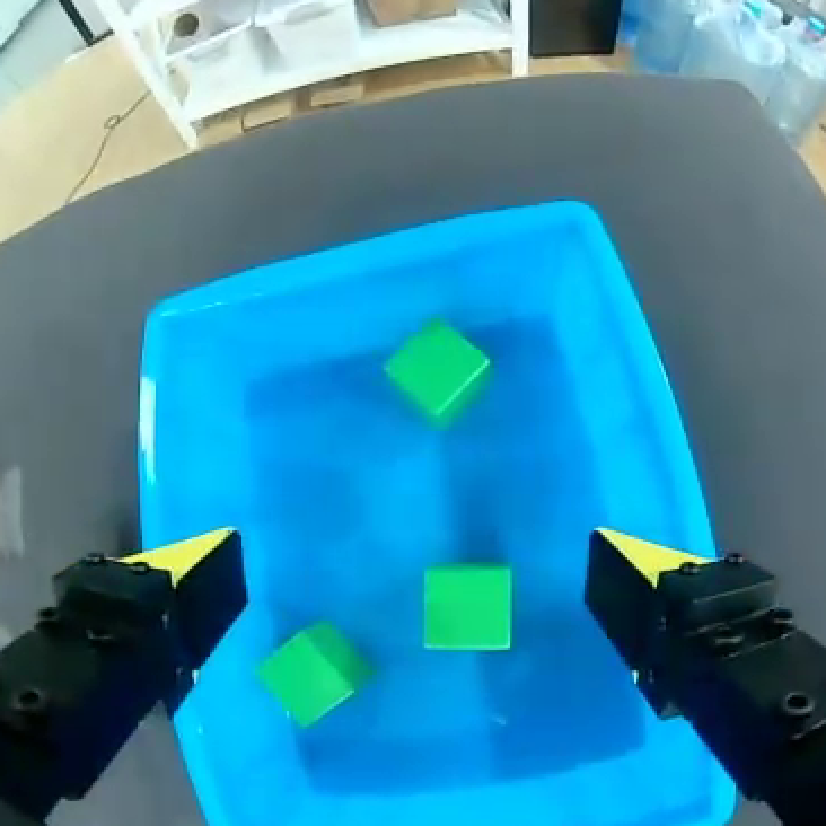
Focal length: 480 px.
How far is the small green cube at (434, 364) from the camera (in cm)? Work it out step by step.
True span ≈ 3.3 cm
Edge pixels: (409, 339), (470, 400)
Span in the image = √((470 - 409)² + (400 - 339)²) = 86 px
Distance from the camera = focal length · true span / span in the image = 480 · 3.3 / 86 = 18.4 cm
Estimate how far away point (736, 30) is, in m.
0.819
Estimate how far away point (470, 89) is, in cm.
28.4
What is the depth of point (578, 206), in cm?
15.2
